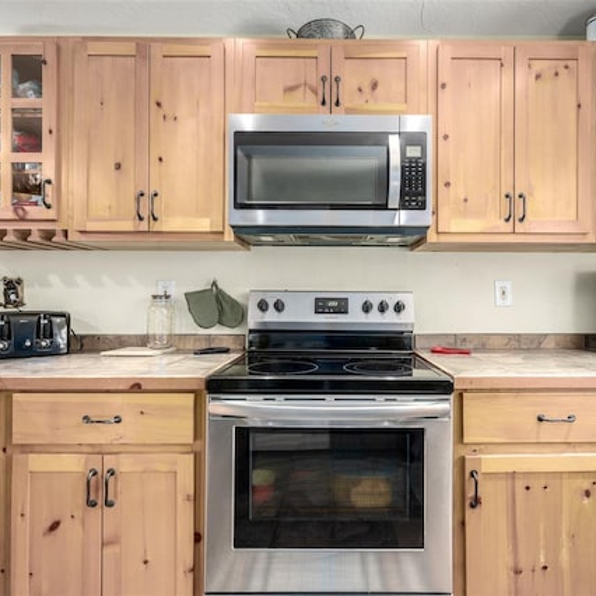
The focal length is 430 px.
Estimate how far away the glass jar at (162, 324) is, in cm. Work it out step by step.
Edge pixels: (160, 293), (160, 350)
Actual size ≈ 26.0 cm
Size in the image = 350 − 293 = 57 px
Distance = focal length × actual size / size in the image = 430 × 26.0 / 57 = 196.1 cm
